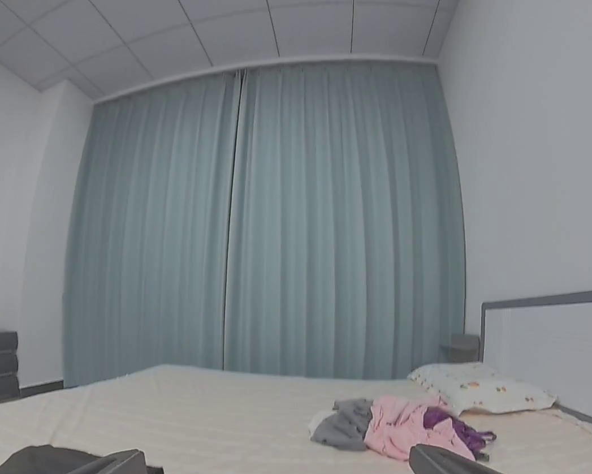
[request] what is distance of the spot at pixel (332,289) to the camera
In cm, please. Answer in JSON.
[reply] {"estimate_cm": 194.7}
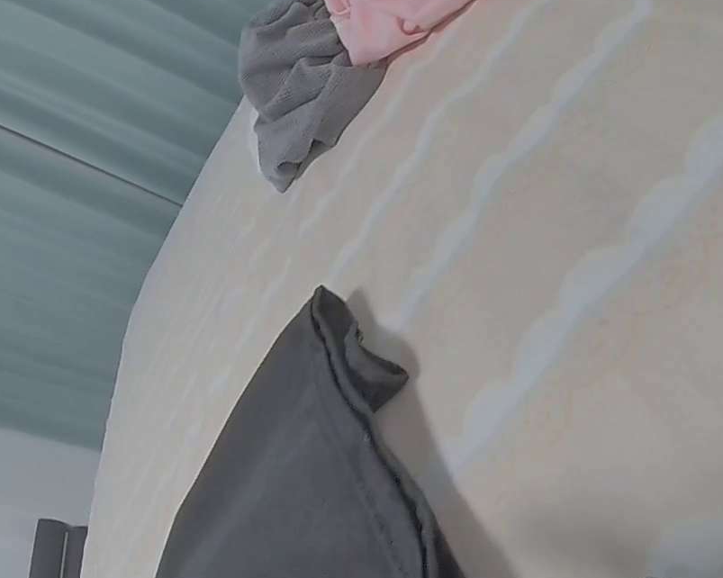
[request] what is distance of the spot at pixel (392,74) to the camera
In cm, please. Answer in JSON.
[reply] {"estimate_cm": 34.5}
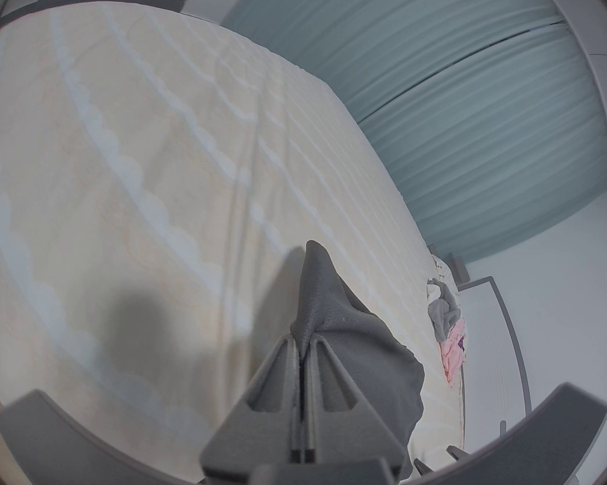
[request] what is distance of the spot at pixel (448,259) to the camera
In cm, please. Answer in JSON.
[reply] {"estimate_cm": 165.6}
